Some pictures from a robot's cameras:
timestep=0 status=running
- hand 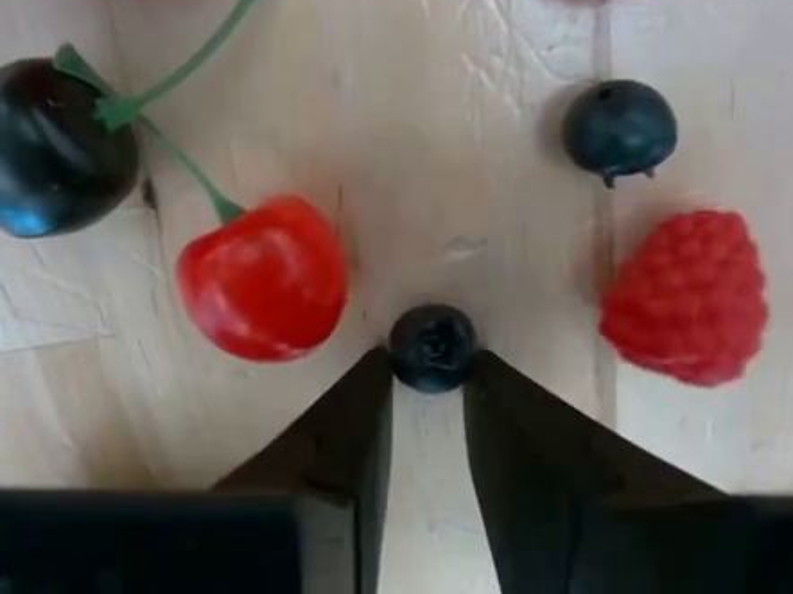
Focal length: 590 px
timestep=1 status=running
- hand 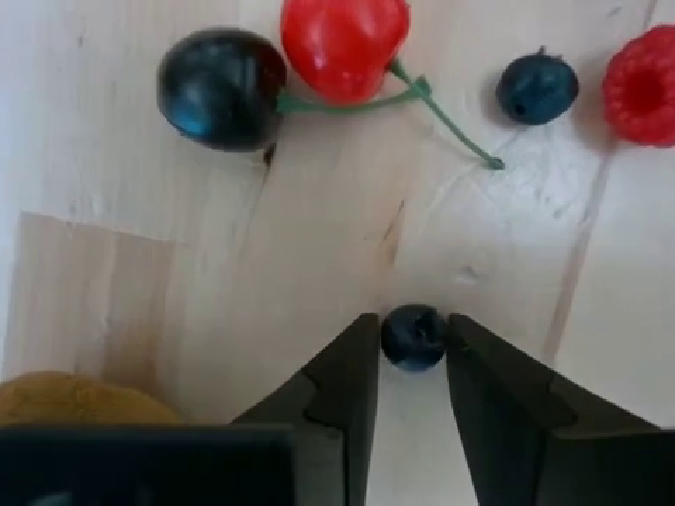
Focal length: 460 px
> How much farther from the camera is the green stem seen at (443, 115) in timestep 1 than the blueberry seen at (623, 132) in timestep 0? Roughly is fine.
2 centimeters.
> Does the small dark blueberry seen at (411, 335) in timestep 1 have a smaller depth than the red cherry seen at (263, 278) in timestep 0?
No.
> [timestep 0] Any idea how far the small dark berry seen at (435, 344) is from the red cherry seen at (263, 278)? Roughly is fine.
3 centimeters.
